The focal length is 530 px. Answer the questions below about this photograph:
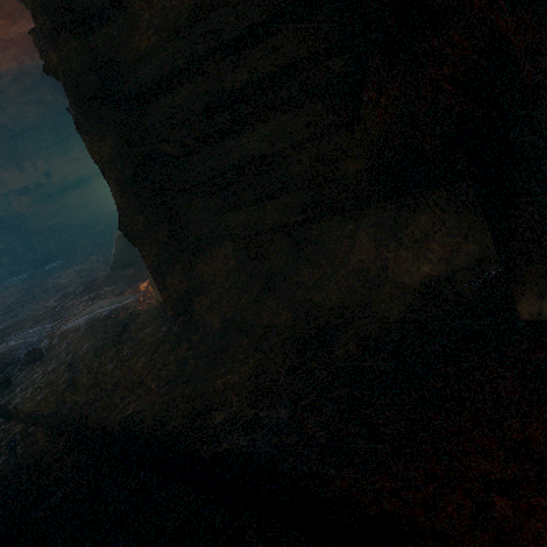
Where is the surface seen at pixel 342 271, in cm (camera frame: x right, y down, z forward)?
(53, -2, 422)

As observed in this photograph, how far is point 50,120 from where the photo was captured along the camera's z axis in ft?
57.2

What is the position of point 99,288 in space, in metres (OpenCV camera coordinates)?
(-3.16, 0.26, 9.28)

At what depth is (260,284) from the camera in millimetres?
4282

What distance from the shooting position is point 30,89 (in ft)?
47.5

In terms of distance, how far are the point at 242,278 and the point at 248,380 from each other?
0.94m

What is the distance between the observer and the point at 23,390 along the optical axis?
5.22m

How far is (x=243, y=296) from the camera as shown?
4.27 metres

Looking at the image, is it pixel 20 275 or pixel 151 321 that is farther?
pixel 20 275

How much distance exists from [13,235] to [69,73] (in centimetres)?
1996

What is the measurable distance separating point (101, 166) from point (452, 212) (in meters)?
2.72

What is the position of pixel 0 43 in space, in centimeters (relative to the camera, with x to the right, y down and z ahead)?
(-540, -456, 989)

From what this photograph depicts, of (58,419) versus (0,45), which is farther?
(0,45)

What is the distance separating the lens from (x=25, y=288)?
14.4 meters

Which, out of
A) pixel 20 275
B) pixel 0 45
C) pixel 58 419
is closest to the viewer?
pixel 58 419

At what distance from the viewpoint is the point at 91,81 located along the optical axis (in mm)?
3946

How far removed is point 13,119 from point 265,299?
1555 cm

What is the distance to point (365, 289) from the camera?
4.21 m

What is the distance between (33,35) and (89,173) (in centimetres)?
1759

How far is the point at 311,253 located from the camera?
4.25 meters

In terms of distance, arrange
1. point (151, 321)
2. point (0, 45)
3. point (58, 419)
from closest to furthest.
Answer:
point (58, 419), point (151, 321), point (0, 45)

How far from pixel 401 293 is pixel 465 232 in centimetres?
64
